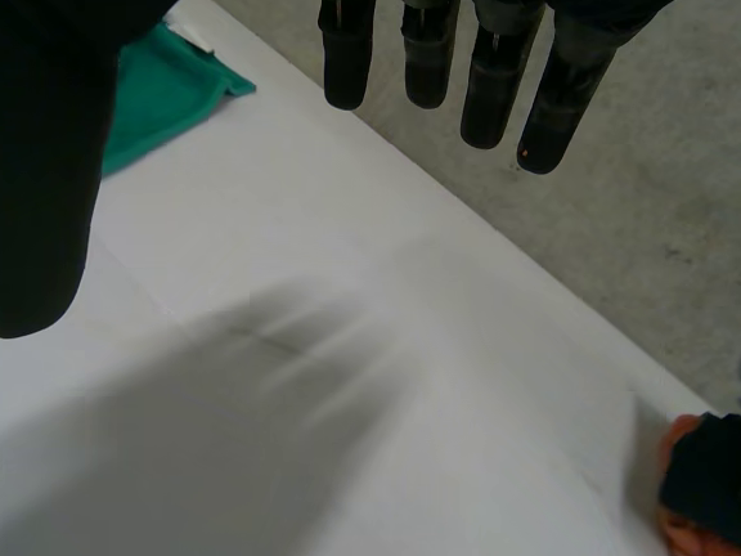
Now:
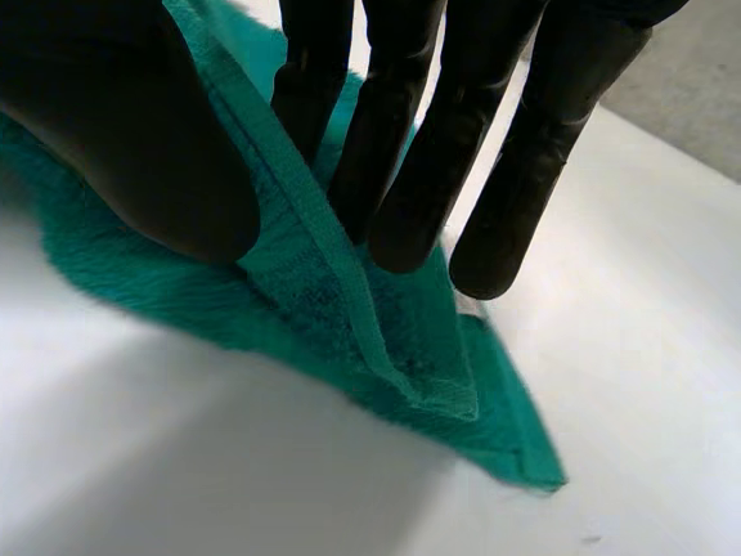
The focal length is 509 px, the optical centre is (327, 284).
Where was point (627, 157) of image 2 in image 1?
[496, 274]
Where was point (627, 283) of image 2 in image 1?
[481, 409]
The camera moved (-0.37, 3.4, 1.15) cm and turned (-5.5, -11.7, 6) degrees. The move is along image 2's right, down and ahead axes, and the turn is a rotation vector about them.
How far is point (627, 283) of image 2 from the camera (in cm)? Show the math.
Same point in image 1: (481, 409)
Lens distortion: small
Corrected for the turn = (481, 409) rotated by (5.5, 11.7, -6) degrees = (611, 344)
Parallax in y = 344 - 283 = 61 px
Pixels from centre = 344 - 284 = 60 px
Depth = (focal length · move down - pixels from centre · move ahead) / parallax = (509 · 3.4 - 60 · 1.15) / 61 = (1730.6 - 69) / 61 = 1661.6 / 61 = 27.2 cm
